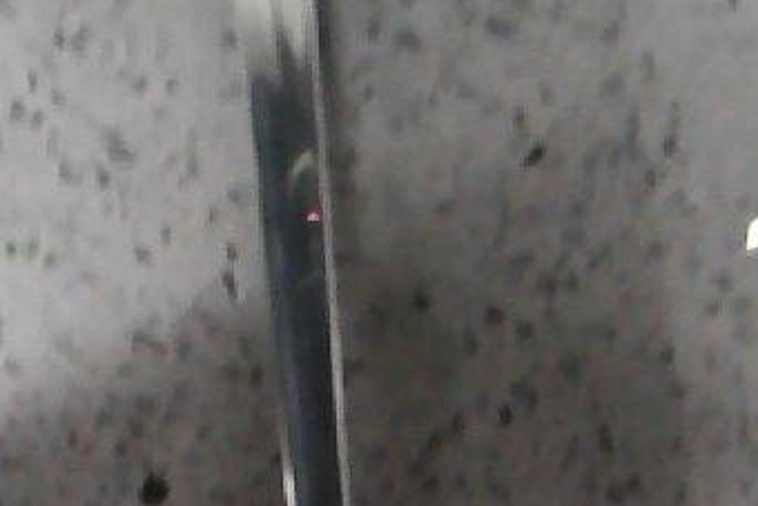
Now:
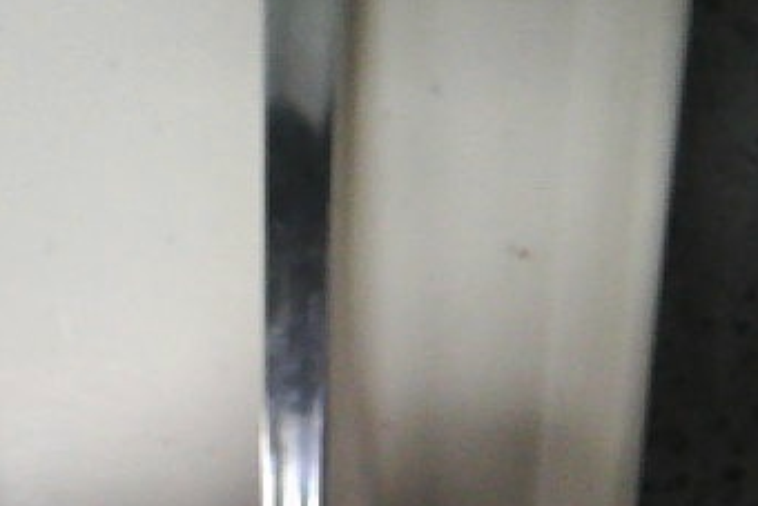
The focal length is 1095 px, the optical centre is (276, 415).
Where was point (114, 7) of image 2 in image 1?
out of view
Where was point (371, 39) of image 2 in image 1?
out of view
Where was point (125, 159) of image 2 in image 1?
out of view
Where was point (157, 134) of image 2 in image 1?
out of view
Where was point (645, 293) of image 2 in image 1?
out of view
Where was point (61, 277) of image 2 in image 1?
out of view
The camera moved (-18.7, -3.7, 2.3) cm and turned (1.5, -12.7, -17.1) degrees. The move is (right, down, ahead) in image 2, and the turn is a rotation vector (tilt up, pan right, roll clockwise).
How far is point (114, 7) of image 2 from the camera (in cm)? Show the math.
In image 1: out of view, so can't triangulate
Depth ≈ 12.0 cm
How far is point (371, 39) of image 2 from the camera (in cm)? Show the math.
In image 1: out of view, so can't triangulate
Depth ≈ 11.5 cm
